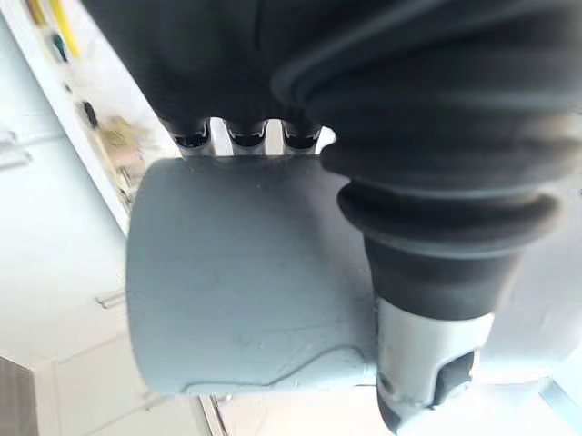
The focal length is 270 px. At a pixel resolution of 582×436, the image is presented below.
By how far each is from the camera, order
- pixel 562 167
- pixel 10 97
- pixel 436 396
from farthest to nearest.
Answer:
pixel 10 97
pixel 436 396
pixel 562 167

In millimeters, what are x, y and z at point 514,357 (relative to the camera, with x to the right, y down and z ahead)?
(68, 42, 87)

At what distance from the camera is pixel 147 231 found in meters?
0.08

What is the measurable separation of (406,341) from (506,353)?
0.04 meters

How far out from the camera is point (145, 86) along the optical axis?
80 mm

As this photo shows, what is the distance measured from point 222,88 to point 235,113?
0.01 metres

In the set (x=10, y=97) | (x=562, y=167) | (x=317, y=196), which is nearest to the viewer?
(x=562, y=167)

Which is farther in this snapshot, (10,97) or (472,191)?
(10,97)

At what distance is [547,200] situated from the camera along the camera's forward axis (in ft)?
0.17

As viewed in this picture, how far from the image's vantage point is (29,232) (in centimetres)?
91.3

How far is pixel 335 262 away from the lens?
0.09 metres

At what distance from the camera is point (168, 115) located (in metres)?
0.09

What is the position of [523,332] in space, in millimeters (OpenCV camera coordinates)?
(70, 33, 86)

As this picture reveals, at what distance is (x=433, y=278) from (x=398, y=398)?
0.134 feet

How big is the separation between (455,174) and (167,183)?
3.32 inches

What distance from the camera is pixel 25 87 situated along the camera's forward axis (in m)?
0.68

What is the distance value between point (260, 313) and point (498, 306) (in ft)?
0.21

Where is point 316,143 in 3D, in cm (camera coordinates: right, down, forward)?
(0.7, -3.5, 11.4)

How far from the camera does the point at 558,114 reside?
0.05 metres

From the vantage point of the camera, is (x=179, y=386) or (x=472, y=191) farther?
(x=179, y=386)

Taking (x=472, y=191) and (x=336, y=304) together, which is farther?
(x=336, y=304)

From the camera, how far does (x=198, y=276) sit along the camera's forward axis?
0.08 m

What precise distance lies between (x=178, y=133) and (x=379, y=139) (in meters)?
0.08
